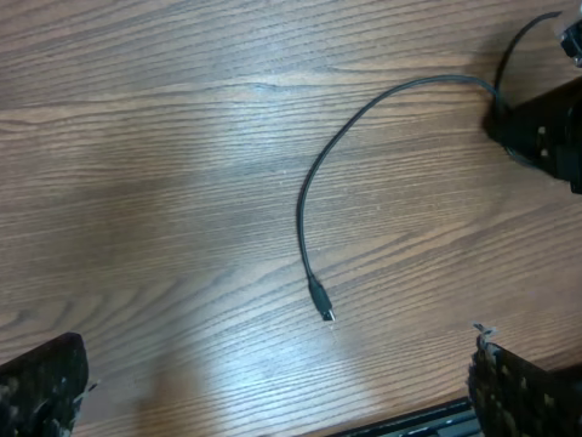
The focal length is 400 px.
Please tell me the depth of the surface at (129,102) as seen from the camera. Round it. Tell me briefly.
Around 0.32 m.
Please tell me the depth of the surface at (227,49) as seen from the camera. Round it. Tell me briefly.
Around 0.33 m.
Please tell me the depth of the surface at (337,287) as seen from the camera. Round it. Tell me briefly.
Around 0.39 m.
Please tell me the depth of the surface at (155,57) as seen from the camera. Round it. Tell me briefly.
Around 0.32 m.
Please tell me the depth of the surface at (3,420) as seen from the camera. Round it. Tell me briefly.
Around 0.07 m.
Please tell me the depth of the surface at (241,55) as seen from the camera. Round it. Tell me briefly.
Around 0.33 m.
